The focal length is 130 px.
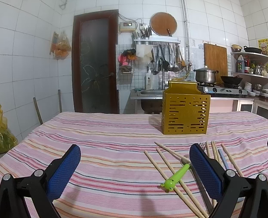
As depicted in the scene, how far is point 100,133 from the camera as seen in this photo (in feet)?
1.322

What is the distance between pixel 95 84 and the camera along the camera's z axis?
169.3 centimetres

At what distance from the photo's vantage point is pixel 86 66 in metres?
1.632

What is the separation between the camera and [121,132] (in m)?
0.414

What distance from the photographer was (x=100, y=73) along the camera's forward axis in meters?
1.654

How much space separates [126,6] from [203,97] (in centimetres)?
174.0

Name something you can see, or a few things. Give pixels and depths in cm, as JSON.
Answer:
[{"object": "green frog-handled fork", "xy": [175, 179], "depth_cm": 19.1}]

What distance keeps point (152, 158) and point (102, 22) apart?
5.953 feet

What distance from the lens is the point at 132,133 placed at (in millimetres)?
404

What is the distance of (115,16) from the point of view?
1444 millimetres

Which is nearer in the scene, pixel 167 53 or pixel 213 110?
pixel 213 110

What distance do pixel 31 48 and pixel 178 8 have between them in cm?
193.8

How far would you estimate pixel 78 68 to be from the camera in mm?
1632

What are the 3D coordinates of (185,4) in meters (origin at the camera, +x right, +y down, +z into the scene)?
(0.731, -1.491, 1.358)

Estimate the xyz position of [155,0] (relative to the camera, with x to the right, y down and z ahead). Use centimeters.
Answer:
(29.6, -152.4, 137.2)

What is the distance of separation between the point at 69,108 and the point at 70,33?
1086mm

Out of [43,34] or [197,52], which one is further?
[197,52]
